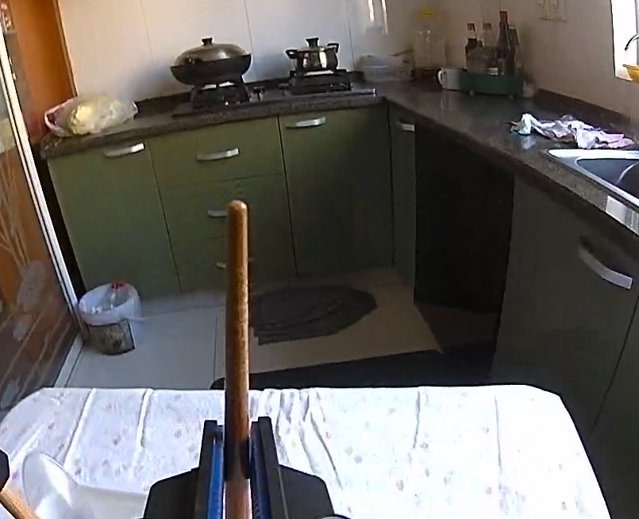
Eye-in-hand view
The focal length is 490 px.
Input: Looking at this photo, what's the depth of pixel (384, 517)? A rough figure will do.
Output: 34 centimeters
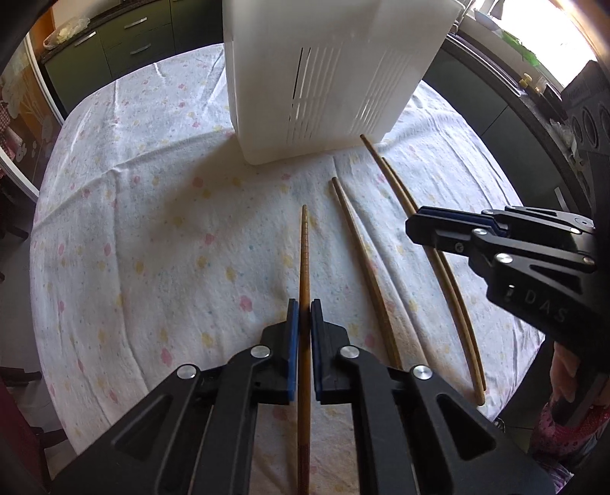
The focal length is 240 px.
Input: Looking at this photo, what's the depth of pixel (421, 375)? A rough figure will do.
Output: 6 centimeters
